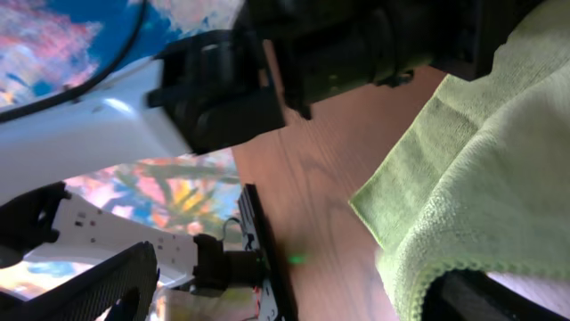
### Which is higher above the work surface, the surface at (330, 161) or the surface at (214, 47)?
surface at (214, 47)

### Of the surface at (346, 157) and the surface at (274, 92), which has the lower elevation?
surface at (346, 157)

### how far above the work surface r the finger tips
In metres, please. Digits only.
0.203

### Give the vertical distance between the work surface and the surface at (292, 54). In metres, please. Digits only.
0.173

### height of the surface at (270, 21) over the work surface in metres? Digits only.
0.194

